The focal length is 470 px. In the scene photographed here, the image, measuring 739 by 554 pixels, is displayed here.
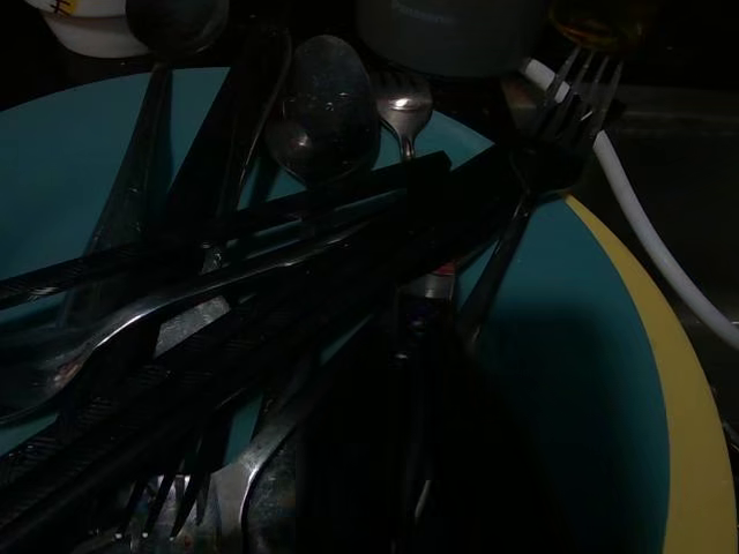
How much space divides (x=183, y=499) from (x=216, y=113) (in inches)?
4.59

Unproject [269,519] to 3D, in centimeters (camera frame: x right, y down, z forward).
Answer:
(-1.7, 4.4, 8.3)

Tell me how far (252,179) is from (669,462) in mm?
138

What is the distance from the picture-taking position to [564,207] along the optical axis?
0.144 metres

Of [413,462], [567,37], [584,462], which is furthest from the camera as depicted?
[567,37]

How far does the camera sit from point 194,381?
0.098 meters

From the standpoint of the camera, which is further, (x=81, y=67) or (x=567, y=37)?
(x=567, y=37)

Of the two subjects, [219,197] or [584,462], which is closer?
[584,462]

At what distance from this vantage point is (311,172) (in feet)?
0.499

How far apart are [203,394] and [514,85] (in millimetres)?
248

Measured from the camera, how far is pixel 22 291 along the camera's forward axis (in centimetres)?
11.2

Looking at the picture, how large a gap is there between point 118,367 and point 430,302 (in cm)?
7.4

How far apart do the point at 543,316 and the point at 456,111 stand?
141mm

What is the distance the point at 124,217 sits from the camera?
0.437 ft

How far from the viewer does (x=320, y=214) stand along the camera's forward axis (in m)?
0.138

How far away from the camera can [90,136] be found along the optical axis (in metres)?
0.151

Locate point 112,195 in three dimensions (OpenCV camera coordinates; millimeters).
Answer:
(-75, -23, 138)

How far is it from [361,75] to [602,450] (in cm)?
13.8

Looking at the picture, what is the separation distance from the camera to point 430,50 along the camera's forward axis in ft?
0.768

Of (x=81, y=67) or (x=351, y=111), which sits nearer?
(x=351, y=111)

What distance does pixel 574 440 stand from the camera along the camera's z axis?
0.112 meters

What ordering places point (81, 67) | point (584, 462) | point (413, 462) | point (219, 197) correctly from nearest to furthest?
point (413, 462) < point (584, 462) < point (219, 197) < point (81, 67)

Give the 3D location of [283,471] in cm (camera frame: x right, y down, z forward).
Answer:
(-1.5, 3.6, 8.6)
